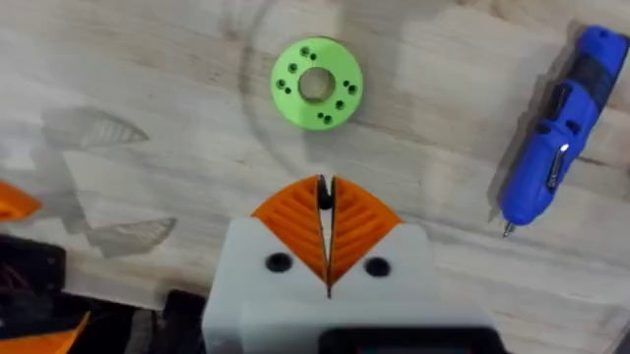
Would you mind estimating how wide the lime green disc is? Approx. 87mm.
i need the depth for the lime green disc Approx. 361mm.
